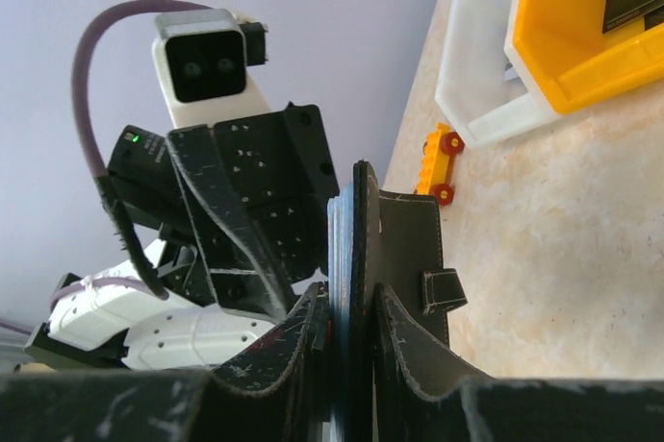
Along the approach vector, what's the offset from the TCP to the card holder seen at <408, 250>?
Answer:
2.6 centimetres
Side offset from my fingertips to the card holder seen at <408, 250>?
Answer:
Right: 2.3 centimetres
